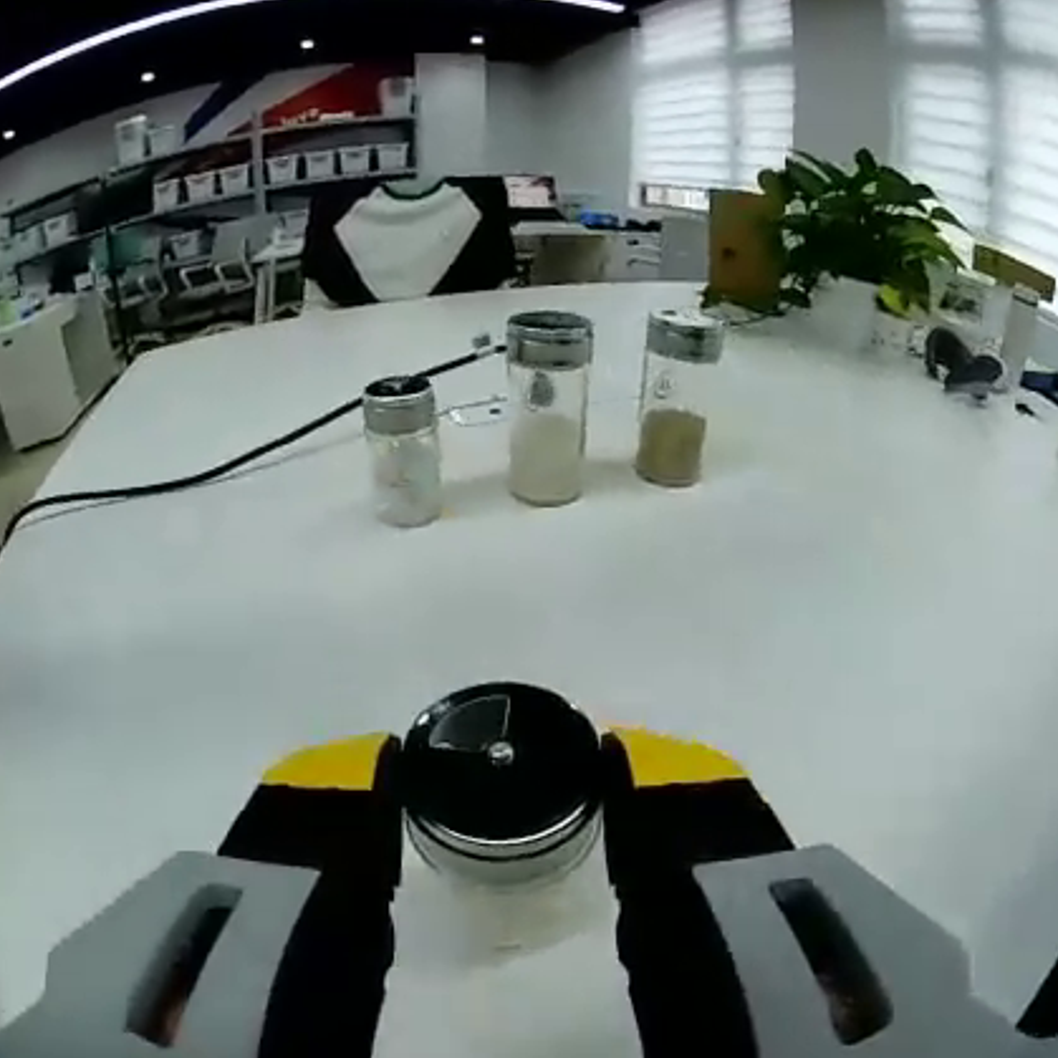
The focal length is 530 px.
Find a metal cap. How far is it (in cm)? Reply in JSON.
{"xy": [544, 337], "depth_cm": 30.1}
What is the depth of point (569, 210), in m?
3.147
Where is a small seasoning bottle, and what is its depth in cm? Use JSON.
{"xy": [402, 425], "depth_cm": 30.7}
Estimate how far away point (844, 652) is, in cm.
23.8
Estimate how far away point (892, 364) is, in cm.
71.6
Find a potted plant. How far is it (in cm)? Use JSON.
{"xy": [862, 241], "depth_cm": 64.5}
